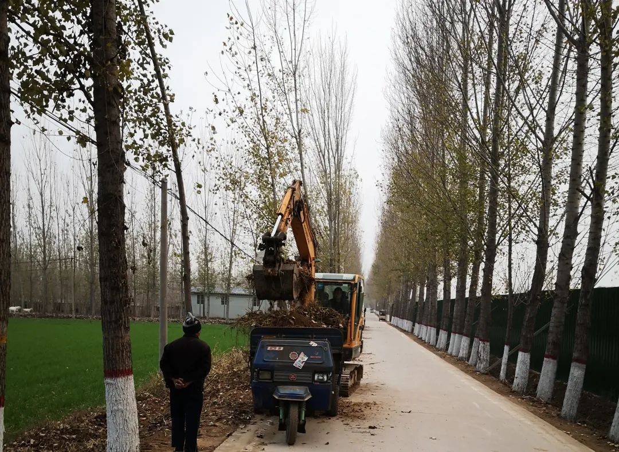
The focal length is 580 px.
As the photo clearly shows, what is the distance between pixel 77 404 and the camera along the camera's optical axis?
1274cm

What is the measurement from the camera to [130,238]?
186ft

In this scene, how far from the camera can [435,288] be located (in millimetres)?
36656

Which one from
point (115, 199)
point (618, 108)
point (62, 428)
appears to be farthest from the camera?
point (618, 108)

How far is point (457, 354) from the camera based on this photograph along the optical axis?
26.6 m

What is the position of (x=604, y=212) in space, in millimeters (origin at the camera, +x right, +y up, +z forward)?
(5876, 268, 11633)

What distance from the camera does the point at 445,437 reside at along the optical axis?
9.28m

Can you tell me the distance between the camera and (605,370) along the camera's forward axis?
522 inches

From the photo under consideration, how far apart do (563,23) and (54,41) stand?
398 inches

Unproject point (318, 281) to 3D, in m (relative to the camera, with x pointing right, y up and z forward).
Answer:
(0.24, -1.41, 14.88)

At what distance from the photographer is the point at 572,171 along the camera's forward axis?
1316 centimetres

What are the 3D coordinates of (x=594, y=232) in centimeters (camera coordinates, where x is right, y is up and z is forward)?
(575, -12, 1180)

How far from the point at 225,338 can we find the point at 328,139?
521 inches

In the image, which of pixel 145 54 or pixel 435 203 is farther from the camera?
pixel 435 203

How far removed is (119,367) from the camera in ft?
23.5

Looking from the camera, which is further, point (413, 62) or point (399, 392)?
point (413, 62)

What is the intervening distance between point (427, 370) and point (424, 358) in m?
4.79

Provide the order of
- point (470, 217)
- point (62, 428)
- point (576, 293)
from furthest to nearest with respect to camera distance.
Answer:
1. point (470, 217)
2. point (576, 293)
3. point (62, 428)

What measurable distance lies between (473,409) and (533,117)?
270 inches

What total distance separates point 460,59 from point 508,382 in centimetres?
1096

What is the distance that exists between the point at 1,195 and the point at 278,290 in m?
4.74

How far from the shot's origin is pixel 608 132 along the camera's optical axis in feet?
38.3

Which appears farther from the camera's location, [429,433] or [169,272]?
[169,272]
